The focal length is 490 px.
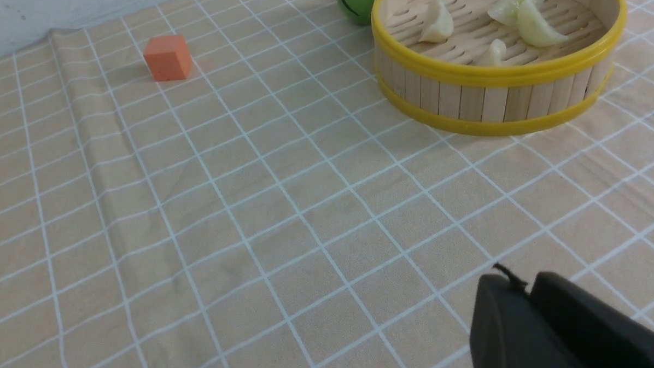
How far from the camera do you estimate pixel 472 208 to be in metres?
0.376

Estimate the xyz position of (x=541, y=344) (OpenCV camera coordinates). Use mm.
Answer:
(38, 28, 88)

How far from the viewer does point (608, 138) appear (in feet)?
1.325

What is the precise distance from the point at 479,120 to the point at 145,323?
30.5 cm

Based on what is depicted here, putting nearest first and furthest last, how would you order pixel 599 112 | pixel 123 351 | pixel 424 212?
1. pixel 123 351
2. pixel 424 212
3. pixel 599 112

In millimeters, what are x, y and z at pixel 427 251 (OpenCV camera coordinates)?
(73, 49, 356)

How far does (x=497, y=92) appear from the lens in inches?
15.61

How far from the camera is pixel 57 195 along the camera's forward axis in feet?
1.461

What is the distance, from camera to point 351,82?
500mm

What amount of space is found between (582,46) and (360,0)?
22.2cm

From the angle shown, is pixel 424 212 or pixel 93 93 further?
pixel 93 93

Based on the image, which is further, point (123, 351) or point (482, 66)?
point (482, 66)

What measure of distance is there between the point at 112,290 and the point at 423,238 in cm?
23.5

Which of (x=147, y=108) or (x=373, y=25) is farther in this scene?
(x=147, y=108)

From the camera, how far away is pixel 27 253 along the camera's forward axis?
40.4 centimetres

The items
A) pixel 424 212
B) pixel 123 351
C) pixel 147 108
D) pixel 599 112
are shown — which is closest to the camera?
pixel 123 351

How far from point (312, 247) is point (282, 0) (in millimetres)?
388

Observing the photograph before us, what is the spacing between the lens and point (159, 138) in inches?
18.93

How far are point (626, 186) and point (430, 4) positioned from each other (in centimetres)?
24.1

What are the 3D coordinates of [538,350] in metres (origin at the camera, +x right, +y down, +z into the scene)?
(0.037, 0.029, 0.086)

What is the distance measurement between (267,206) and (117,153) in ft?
0.568

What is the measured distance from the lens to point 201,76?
542 mm

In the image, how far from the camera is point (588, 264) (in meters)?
0.332
